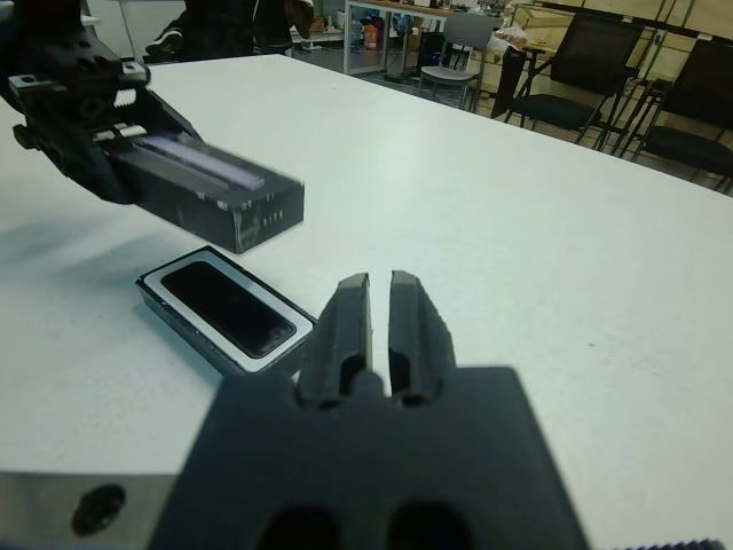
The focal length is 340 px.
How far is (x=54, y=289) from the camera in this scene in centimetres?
21.2

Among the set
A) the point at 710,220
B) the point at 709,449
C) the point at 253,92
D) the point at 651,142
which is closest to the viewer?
the point at 709,449

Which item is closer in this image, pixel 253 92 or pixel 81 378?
pixel 81 378

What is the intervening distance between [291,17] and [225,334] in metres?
2.44

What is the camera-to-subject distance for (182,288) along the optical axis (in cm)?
19.4

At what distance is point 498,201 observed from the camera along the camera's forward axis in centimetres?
35.8

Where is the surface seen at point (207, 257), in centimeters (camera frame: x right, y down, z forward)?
(-10.8, -2.3, 21.5)

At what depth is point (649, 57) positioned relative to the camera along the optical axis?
1.94m

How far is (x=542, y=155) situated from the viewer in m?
0.47

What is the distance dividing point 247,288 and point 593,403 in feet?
0.68

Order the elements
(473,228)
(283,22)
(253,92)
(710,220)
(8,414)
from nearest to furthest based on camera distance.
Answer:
(8,414) → (473,228) → (710,220) → (253,92) → (283,22)

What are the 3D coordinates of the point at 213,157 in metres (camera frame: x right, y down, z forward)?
(-0.097, -0.080, 0.200)

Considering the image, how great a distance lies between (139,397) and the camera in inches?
6.58

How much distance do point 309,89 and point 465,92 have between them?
7.840ft

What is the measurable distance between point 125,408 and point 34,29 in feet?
0.70

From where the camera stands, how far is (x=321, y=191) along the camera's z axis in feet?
1.10

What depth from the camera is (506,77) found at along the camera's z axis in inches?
81.32

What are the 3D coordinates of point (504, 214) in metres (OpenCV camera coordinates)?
(0.125, -0.078, 0.337)

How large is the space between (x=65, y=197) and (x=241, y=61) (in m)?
0.59

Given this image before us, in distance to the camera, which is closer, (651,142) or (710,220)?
(710,220)

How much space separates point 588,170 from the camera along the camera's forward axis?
0.44 metres

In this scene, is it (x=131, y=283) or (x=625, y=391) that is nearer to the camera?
(x=625, y=391)

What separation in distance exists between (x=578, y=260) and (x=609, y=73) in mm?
2340
